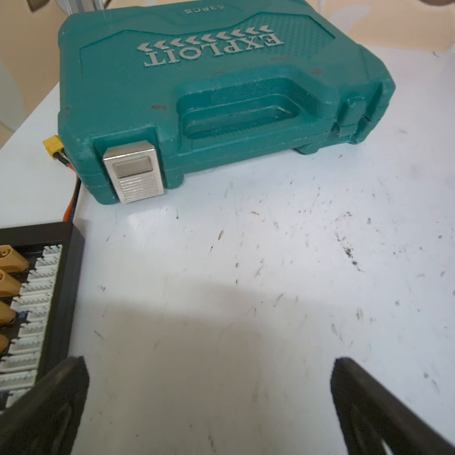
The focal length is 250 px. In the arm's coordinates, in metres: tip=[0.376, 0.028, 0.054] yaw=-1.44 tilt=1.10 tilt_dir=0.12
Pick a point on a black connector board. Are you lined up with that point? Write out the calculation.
Black connector board: pixel (50, 245)
Where the gripper would land, going straight down: (208, 386)
Error right in the picture ≈ -0.097 m
Error up in the picture ≈ 0.067 m
Picture right, in the arm's axes = (cos(yaw), sin(yaw)) = (cos(-1.44), sin(-1.44)) = (0.130, -0.991)
Picture up, in the arm's axes = (-sin(yaw), cos(yaw)) = (0.991, 0.130)
Move = error right × picture right + error up × picture up = -0.097 × (0.130, -0.991) + 0.067 × (0.991, 0.130) = (0.054, 0.105) m
Target = tip + move = (0.376, 0.028) + (0.054, 0.105) = (0.430, 0.133) m
Distance to move = √(0.054² + 0.105²) = 0.118 m
Lined up (within 0.02 m)? 0.118 ≥ 0.02, so no
